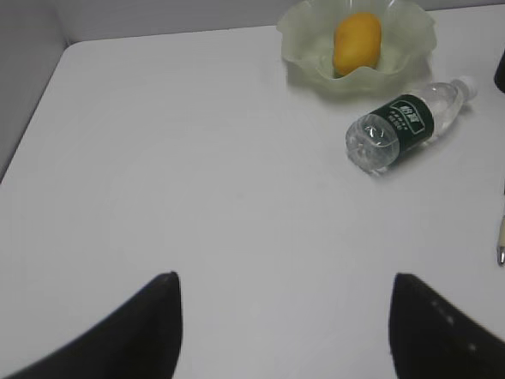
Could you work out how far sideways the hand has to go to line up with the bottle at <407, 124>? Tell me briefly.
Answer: Best guess: 5 inches to the right.
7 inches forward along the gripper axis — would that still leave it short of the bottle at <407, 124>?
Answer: yes
